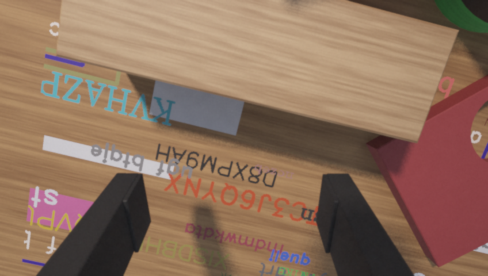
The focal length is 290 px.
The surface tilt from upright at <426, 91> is 90°.
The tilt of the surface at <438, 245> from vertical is 90°.
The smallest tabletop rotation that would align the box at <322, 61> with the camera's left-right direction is 14°.
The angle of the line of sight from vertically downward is 12°.
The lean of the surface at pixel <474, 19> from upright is 1°.
